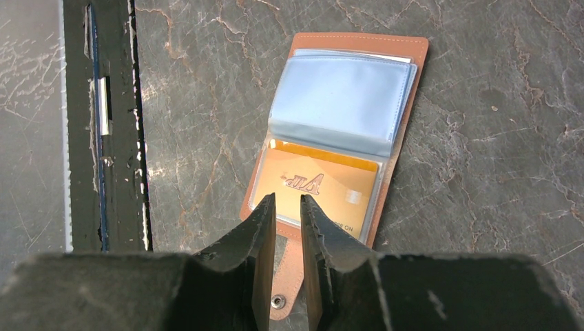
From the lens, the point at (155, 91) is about 12.1 inches away.
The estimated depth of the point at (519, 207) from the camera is 6.8 inches.
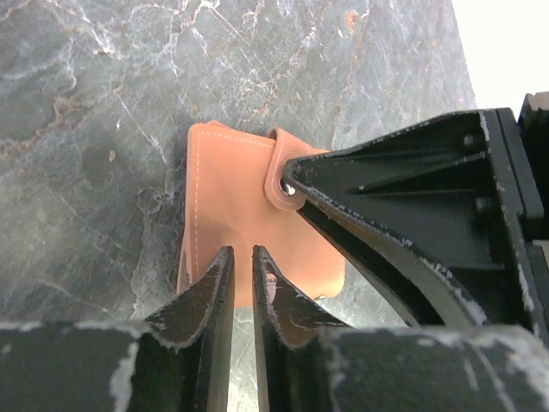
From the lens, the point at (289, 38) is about 8.3 inches away.
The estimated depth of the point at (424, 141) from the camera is 5.9 inches.
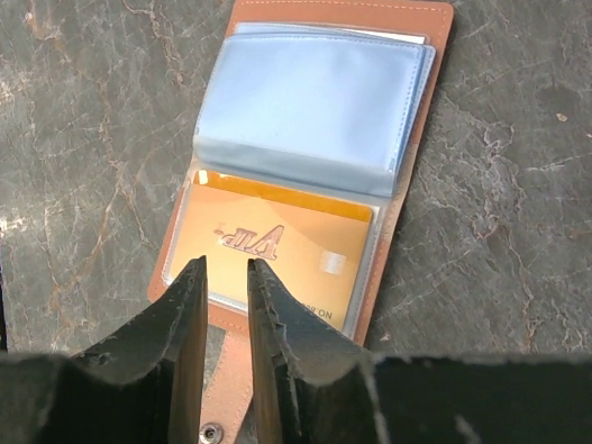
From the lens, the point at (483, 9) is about 8.2 inches away.
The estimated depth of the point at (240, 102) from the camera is 8.8 inches.
